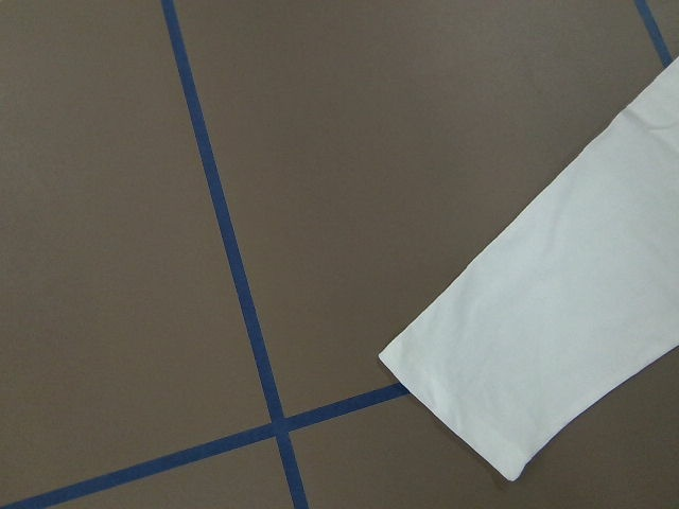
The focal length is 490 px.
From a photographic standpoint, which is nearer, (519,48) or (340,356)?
(340,356)

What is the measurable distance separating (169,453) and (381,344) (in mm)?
173

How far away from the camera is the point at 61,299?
0.371 m

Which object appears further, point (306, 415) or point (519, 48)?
point (519, 48)

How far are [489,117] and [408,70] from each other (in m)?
0.077

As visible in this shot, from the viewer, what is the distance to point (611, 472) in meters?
0.363

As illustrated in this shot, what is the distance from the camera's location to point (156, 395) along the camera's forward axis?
1.187 ft

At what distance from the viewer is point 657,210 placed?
398mm

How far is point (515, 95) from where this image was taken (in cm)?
41.1

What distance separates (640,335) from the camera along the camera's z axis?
38.0 cm

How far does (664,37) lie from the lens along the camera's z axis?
1.397 ft

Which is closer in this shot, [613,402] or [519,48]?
[613,402]

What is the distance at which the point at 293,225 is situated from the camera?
15.21 inches

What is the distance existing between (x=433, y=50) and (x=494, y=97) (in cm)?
6.5

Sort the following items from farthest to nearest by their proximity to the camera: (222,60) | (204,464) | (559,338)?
(222,60), (559,338), (204,464)

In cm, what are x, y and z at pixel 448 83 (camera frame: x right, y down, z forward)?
(9.0, -14.5, 41.1)

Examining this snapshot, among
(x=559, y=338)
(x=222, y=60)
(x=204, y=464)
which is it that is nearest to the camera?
(x=204, y=464)

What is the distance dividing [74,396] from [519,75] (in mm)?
432

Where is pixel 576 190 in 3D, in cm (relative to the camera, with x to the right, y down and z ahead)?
(19.1, -5.4, 39.9)

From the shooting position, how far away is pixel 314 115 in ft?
1.320

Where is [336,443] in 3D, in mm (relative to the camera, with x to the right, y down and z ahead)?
(-2, 136, 360)

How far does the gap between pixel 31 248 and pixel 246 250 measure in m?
0.164

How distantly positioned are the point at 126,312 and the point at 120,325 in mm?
10
